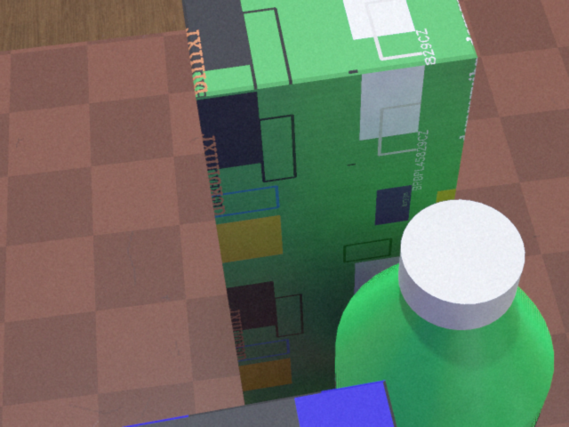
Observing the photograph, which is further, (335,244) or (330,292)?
(330,292)

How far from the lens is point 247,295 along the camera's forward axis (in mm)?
354

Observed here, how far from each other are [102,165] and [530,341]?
0.869ft

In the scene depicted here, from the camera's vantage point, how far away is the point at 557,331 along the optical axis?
0.44 metres

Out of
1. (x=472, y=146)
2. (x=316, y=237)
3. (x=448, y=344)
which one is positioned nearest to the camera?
(x=448, y=344)

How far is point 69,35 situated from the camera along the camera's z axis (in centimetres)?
156.4

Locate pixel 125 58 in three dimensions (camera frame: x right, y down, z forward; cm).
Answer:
(-7.9, -7.7, 53.7)

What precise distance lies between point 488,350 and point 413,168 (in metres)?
0.06

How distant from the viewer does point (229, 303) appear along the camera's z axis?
35.7 cm

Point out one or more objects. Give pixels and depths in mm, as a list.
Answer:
- bottle (451, 326): 266 mm

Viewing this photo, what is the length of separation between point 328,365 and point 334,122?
14.3cm

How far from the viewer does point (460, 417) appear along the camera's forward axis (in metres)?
0.28

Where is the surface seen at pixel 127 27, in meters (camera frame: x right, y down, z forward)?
(-0.227, -0.270, 1.569)

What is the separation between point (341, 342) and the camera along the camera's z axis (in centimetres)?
30.6

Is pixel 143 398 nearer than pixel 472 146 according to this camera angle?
Yes

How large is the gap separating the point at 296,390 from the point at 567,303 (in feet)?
0.40

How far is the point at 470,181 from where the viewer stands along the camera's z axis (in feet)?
1.60

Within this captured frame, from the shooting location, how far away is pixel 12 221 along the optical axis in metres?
0.48
